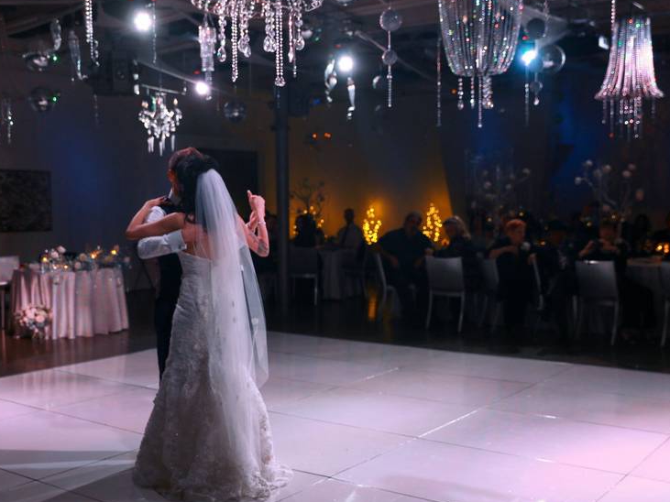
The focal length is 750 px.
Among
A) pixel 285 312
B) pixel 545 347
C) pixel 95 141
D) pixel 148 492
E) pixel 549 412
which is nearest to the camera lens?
pixel 148 492

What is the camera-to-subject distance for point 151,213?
4.25 m

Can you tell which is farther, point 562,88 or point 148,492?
point 562,88

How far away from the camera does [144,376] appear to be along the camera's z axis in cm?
652

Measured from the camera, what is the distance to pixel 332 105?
1650 centimetres

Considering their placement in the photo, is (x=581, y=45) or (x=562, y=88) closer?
(x=581, y=45)

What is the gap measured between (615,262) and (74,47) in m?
5.96

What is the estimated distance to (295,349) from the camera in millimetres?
7838

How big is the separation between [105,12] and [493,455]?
6220mm

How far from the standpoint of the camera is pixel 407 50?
1219 cm

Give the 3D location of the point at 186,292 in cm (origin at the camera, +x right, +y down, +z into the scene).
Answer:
(-77, 22, 388)

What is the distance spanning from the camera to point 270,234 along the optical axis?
12.1 meters

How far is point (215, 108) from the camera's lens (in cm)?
1429

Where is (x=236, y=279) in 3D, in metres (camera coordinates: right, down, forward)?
(-0.51, 0.15, 3.87)

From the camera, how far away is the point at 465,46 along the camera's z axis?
4.61 m

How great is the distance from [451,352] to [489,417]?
244cm

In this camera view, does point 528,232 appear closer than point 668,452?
No

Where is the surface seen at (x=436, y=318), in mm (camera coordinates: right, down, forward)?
(1310, 870, 9803)

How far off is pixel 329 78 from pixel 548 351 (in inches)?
143

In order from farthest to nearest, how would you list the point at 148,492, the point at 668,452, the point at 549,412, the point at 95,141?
the point at 95,141
the point at 549,412
the point at 668,452
the point at 148,492

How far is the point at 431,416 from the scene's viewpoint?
5.26 metres

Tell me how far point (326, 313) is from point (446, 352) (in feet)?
9.90

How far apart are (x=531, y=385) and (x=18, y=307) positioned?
18.7 feet
